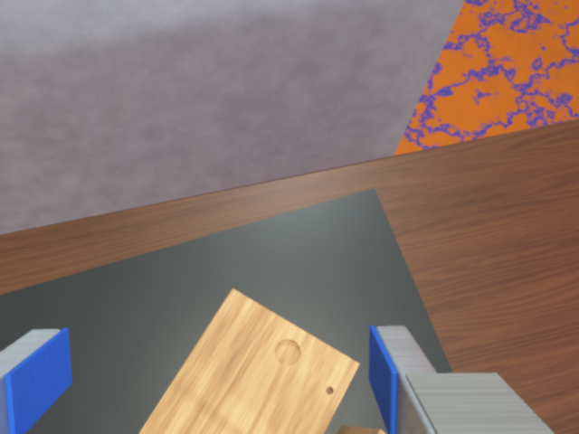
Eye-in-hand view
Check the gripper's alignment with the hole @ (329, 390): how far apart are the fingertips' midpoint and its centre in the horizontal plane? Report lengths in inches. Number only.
1.9

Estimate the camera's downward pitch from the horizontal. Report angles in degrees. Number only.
68

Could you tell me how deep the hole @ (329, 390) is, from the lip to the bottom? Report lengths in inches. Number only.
0.3

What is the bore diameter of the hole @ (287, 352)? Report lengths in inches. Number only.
0.6

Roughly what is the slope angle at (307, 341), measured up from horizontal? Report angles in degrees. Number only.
0

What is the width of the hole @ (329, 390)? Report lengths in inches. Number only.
0.2

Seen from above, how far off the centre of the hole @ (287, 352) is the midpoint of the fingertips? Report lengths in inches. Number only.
1.2

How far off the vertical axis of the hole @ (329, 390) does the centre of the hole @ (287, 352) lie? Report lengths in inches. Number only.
1.3

